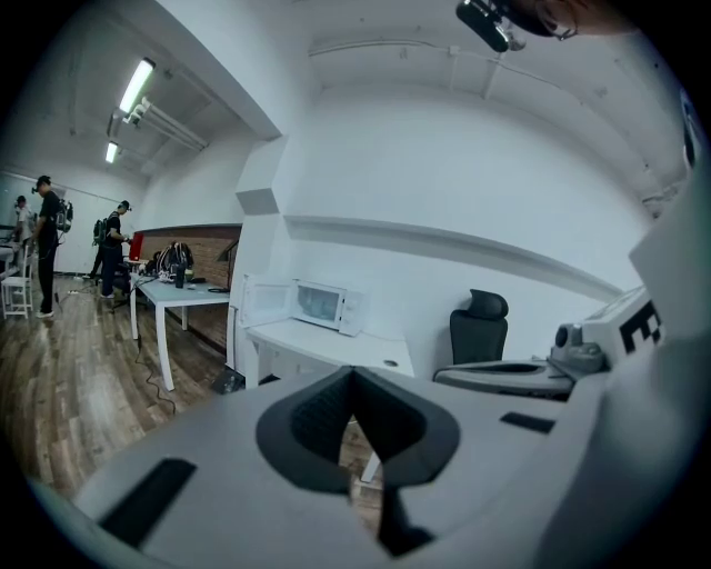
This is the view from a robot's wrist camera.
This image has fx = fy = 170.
Question: Work out whether the microwave at 322,303 or the surface at 273,367 is the more distant one.
Answer: the surface at 273,367

Question: How far does the surface at 403,197 sit from the surface at 327,310?
Answer: ~89.3 cm

Question: Guess how far the surface at 327,310 is from the lens.
Answer: ~100.4 cm

Question: Which is the more distant of the surface at 398,139 and the surface at 247,362?
Answer: the surface at 398,139

